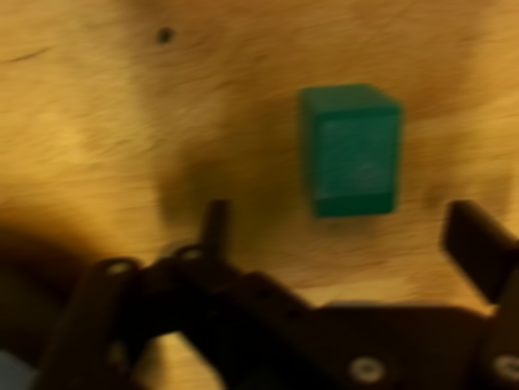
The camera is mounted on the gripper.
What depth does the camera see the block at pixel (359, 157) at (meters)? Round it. 0.12 m
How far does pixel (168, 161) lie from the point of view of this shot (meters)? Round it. 0.16 m
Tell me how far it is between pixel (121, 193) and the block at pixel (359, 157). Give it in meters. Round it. 0.10 m
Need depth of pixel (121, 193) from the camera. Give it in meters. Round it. 0.17 m
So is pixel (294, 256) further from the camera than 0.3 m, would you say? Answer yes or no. no
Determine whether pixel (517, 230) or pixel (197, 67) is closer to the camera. pixel (197, 67)
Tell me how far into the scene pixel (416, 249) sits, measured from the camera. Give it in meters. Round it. 0.18 m
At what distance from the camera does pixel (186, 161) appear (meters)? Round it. 0.16 m
